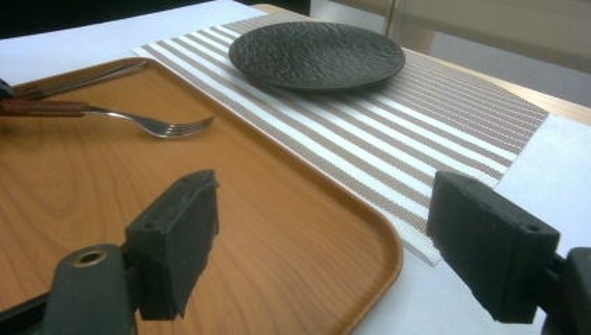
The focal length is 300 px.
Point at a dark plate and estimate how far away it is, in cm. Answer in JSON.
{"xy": [318, 56], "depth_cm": 38.0}
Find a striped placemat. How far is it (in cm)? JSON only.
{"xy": [378, 136], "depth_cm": 27.5}
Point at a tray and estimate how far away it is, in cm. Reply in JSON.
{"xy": [304, 265], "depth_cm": 17.5}
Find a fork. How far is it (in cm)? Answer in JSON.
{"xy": [16, 108], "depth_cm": 24.9}
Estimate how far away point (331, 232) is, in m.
0.192
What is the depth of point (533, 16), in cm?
121.9
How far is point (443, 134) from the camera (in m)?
0.278
